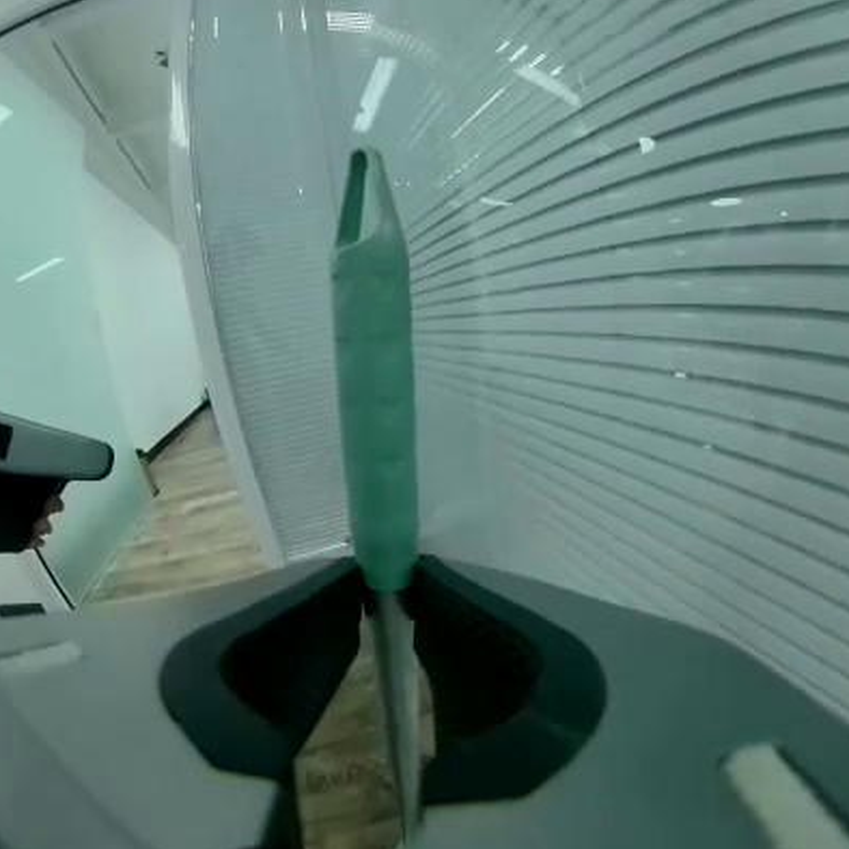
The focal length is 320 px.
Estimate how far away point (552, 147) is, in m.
0.22
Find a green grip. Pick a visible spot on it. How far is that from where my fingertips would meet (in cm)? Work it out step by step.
Where the fingertips would meet: at (371, 554), depth ≈ 10.7 cm
Green grip: at (376, 373), depth ≈ 8.5 cm
Forward = object depth - fingertip depth = 8.5 - 10.7 = -2.2 cm
Right of the fingertips ≈ 0.3 cm
Down from the fingertips ≈ -6.0 cm
Total distance = √(forward² + right² + down²) = √((-2.2)² + 0.3² + (-6.0)²) = 6.4 cm
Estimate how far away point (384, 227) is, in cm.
7.9
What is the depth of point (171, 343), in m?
3.77
